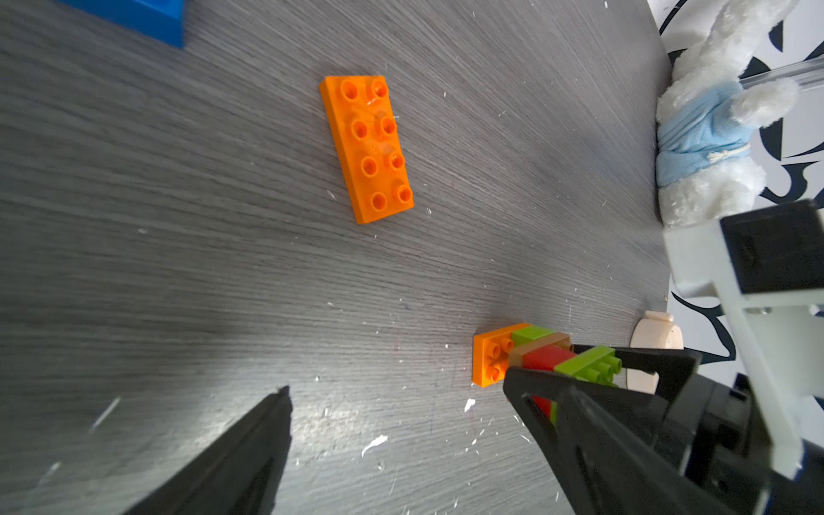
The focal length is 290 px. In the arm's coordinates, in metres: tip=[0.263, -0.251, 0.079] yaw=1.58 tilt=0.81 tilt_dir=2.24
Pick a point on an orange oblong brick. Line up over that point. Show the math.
Orange oblong brick: at (365, 147)
Spot straight below the gripper: (338, 356)
Error right in the image ≈ 0.009 m
Error up in the image ≈ 0.096 m
Image right, in the arm's axes = (cos(yaw), sin(yaw)) = (cos(1.58), sin(1.58)) = (-0.009, 1.000)
Image up, in the arm's axes = (-sin(yaw), cos(yaw)) = (-1.000, -0.009)
Move = error right · image right + error up · image up = 0.009 · (-0.009, 1.000) + 0.096 · (-1.000, -0.009) = (-0.096, 0.008) m
Target = tip + move = (0.263, -0.251) + (-0.096, 0.008) = (0.167, -0.243) m
Distance to move = √((-0.096)² + 0.008²) = 0.096 m
Already lined up (within 0.02 m)? 0.096 ≥ 0.02, so no
